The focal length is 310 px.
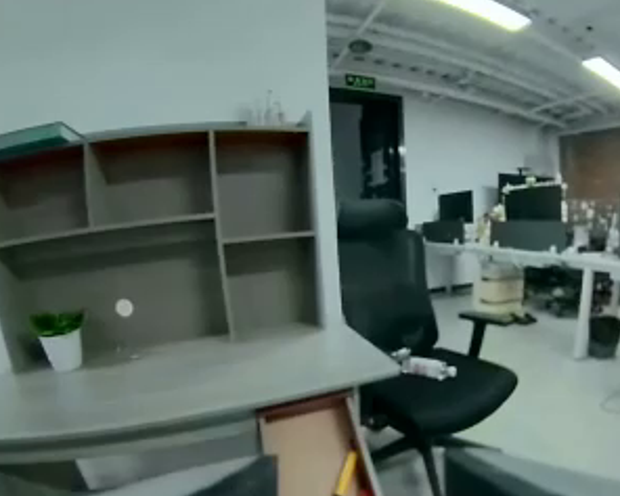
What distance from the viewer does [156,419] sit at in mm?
467

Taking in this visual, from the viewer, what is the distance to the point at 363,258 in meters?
1.309

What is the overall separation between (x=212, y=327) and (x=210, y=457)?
1.493 ft

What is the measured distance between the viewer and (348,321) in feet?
3.979

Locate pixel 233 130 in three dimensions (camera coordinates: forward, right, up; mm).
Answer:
(790, -193, 295)

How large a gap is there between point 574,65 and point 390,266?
3495mm

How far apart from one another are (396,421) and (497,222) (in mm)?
2269

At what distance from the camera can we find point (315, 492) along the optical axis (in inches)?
19.79

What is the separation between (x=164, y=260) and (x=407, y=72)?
355.4cm

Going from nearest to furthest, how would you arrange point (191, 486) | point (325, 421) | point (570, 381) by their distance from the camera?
point (191, 486) → point (325, 421) → point (570, 381)

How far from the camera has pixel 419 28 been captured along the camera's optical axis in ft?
8.118

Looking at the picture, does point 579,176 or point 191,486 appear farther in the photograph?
point 579,176

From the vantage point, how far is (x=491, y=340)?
2253mm

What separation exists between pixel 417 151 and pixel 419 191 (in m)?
0.485

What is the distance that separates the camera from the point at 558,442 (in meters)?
1.004

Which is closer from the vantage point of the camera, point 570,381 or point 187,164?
point 187,164

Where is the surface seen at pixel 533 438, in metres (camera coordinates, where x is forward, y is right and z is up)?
(1.074, 1.016, -0.857)

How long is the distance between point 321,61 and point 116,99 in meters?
0.610

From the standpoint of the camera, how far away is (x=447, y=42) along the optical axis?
2548 mm

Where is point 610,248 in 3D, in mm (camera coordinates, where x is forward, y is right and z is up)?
(1639, 2047, 76)

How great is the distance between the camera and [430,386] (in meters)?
0.966

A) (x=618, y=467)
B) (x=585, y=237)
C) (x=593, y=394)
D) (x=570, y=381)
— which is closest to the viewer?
(x=618, y=467)

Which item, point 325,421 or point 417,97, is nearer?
point 325,421
